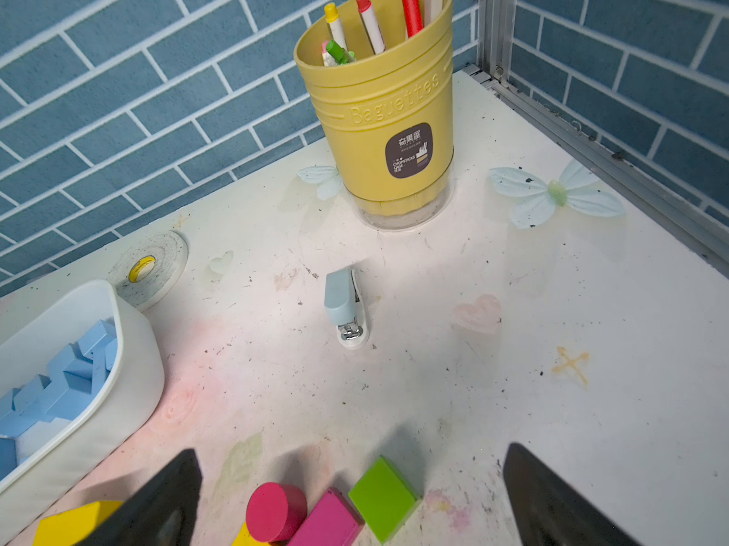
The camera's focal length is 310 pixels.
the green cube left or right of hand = right
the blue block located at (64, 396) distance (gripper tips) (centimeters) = 36.0
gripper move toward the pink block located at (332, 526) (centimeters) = 0.9 left; 12.6 down; 4.6 forward
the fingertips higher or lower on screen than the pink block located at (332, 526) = higher
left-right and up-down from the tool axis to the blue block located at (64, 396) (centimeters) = 28.5 left; 14.6 down
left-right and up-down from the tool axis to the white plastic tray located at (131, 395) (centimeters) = 18.8 left; 11.4 down
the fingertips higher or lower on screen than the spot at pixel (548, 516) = higher
